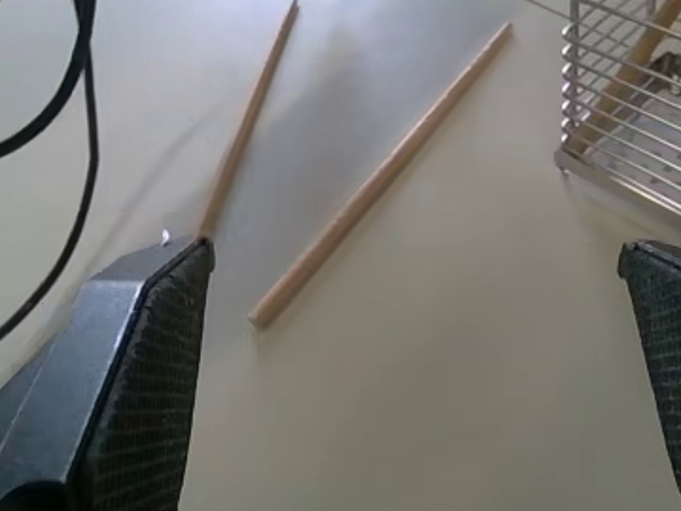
Which lies at the greater depth: the surface at (x=555, y=281) or the surface at (x=226, y=122)?
Answer: The surface at (x=226, y=122) is more distant.
How far is it from the surface at (x=473, y=69) over to the surface at (x=226, y=122) in cm?
Answer: ~14.7 centimeters
Pick the nearer of the surface at (x=473, y=69) and the surface at (x=256, y=303).
Answer: The surface at (x=256, y=303) is nearer the lens.
Depth estimate for the surface at (x=500, y=88), please. (Unit: cm)
Answer: Depth: 41.3 centimeters.
Straight-line distance, the surface at (x=555, y=281) to the surface at (x=256, y=303) in cm?
Answer: I get 13.5 centimeters.
Tell me how far into the scene the surface at (x=415, y=129) sits, measured from the camera. (Unit: cm)
Answer: Close to 40.1 centimeters.
Is the surface at (x=188, y=142) less than 80 centimeters away from where the picture was taken? True or false?
Answer: True
